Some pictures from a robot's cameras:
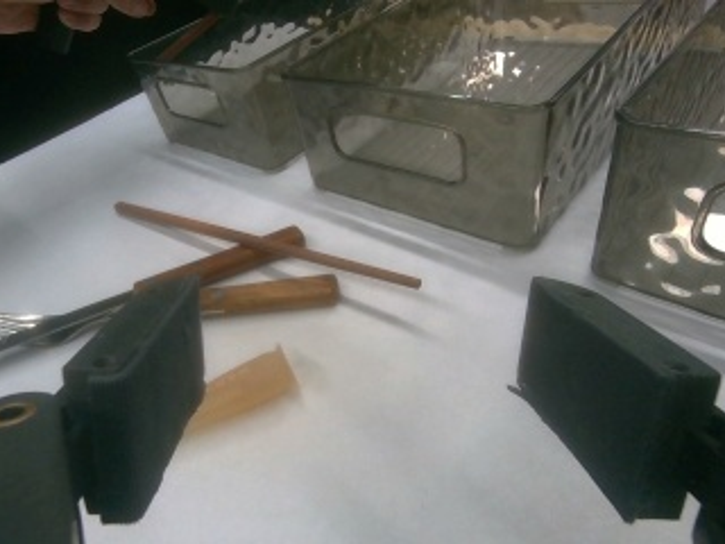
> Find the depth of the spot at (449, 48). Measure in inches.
Approx. 16 inches
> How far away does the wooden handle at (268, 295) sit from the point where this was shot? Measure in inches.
Approx. 9 inches
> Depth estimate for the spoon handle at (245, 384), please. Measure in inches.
Approx. 8 inches
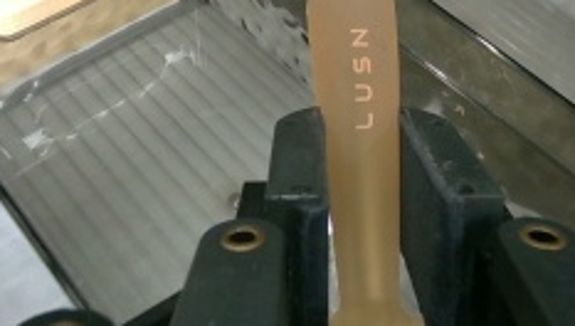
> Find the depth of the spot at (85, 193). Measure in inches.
Approx. 10 inches
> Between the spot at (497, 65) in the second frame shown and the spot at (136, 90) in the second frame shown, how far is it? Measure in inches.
Approx. 7 inches
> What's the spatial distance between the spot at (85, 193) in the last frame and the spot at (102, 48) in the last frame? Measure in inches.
Approx. 4 inches
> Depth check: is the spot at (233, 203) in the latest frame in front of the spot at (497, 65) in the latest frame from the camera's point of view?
No
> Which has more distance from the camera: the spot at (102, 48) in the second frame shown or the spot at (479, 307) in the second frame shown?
The spot at (102, 48) in the second frame shown
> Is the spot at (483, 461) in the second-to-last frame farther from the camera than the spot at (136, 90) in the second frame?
No
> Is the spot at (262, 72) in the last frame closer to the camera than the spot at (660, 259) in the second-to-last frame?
No
